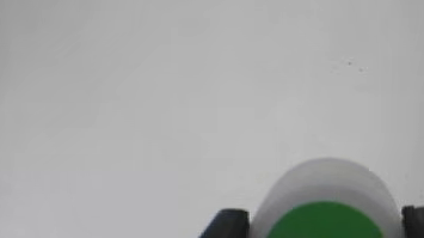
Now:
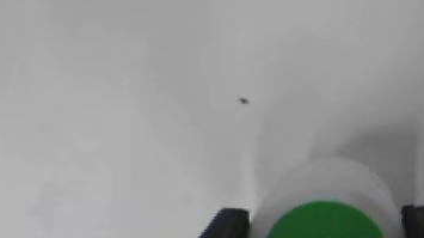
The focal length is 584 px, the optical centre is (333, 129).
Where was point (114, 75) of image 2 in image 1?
[135, 24]
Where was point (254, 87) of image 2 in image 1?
[208, 19]
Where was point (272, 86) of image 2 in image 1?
[217, 17]
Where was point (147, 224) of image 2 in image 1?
[162, 102]
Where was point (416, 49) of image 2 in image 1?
out of view
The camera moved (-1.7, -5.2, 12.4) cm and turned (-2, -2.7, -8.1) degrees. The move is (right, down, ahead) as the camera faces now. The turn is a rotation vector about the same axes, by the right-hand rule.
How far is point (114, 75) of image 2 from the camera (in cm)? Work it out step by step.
Match in image 1: (135, 24)
Lens distortion: small
Corrected for the turn = (135, 24) rotated by (2, 2.7, 8.1) degrees = (182, -20)
Disparity in y = -20 - 75 = -95 px
Pixels from centre = -20 - 129 = -149 px
Depth = (focal length * move down - pixels from centre * move ahead) / disparity = (584 * (-5.2) - (-149) * 12.4) / (-95) = (-3036.8 - (-1847.6)) / (-95) = -1189.2 / (-95) = 12.5 cm
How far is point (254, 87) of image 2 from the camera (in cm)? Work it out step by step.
Match in image 1: (208, 19)
Lens distortion: small
Corrected for the turn = (208, 19) rotated by (2, 2.7, 8.1) degrees = (254, -16)
Disparity in y = -16 - 87 = -103 px
Pixels from centre = -16 - 129 = -145 px
Depth = (focal length * move down - pixels from centre * move ahead) / disparity = (584 * (-5.2) - (-145) * 12.4) / (-103) = (-3036.8 - (-1798)) / (-103) = -1238.8 / (-103) = 12.0 cm
